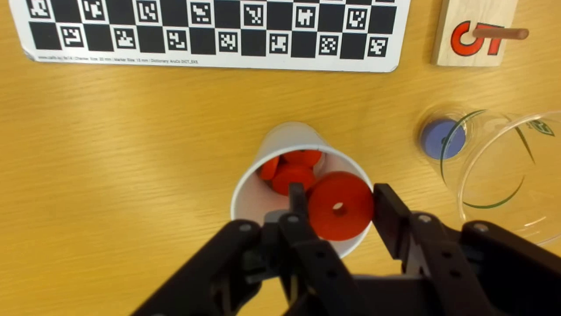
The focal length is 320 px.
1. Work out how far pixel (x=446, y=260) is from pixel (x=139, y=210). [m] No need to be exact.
Looks like 0.29 m.
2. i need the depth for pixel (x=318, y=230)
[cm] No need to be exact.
About 17 cm from the camera.
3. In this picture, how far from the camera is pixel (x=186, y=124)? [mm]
The depth is 286 mm.
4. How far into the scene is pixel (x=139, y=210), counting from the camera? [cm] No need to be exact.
It's about 32 cm away.
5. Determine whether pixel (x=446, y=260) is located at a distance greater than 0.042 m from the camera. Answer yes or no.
yes
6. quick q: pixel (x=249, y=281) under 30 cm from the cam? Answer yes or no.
yes
